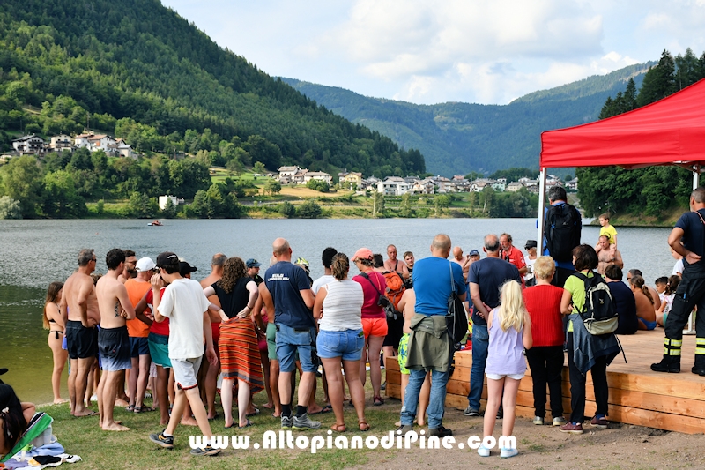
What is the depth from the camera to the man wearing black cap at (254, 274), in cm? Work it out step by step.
Opposite edges: (252, 258), (257, 286)
Physical size across the line of sight ≈ 32.0 cm
Size in the image = √((257 - 252)² + (286 - 258)²) = 28 px
Focal length ≈ 640 px
Distance from the camera = focal length · physical size / size in the image = 640 · 32.0 / 28 = 731.4 cm
